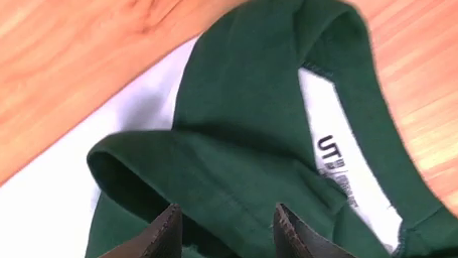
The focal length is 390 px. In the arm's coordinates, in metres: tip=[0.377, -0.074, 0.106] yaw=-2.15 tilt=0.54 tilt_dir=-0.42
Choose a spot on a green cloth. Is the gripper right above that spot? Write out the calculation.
Green cloth: pixel (234, 157)
Going straight down, the gripper lands at: (240, 162)
Gap right in the image ≈ -0.003 m
Gap up in the image ≈ 0.003 m
Image right, in the arm's axes = (cos(yaw), sin(yaw)) = (cos(-2.15), sin(-2.15)) = (-0.547, -0.837)
Image up, in the arm's axes = (-sin(yaw), cos(yaw)) = (0.837, -0.547)
Move = gap right × image right + gap up × image up = -0.003 × (-0.547, -0.837) + 0.003 × (0.837, -0.547) = (0.004, 0.001) m
New position = tip + move = (0.377, -0.074) + (0.004, 0.001) = (0.381, -0.073) m
Distance to move = √(0.004² + 0.001²) = 0.004 m
Lined up (within 0.02 m)? 0.004 < 0.02, so yes
